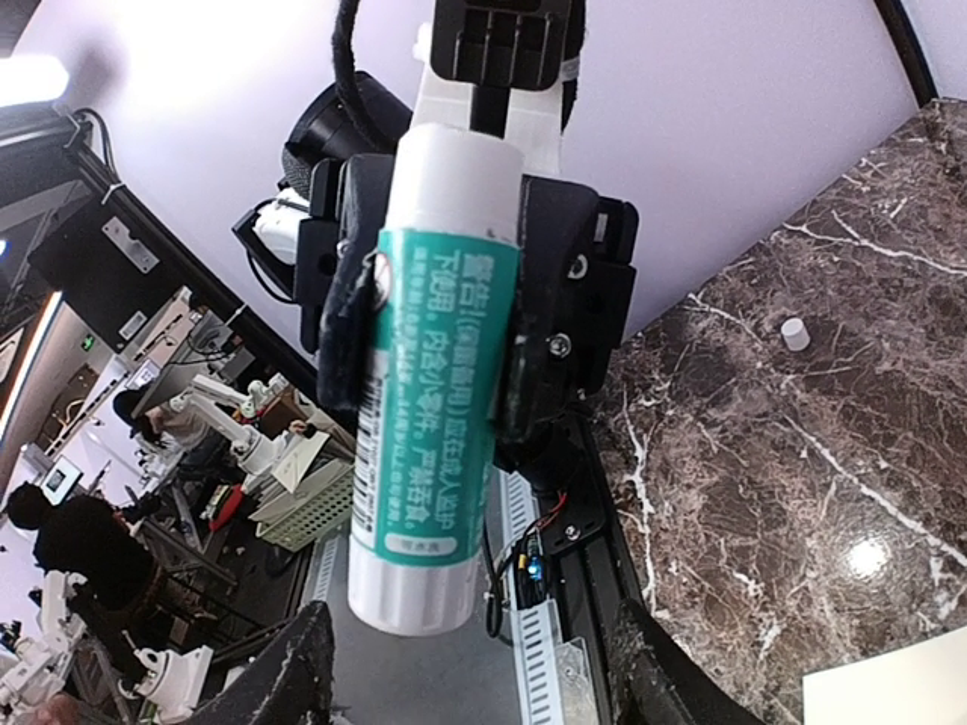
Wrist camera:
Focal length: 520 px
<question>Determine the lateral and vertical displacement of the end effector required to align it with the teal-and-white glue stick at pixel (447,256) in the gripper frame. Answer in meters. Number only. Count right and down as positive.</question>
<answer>[-0.003, -0.070]</answer>
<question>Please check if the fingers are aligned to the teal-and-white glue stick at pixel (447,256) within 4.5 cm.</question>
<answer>no</answer>
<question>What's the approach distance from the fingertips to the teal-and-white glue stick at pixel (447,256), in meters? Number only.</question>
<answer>0.010</answer>
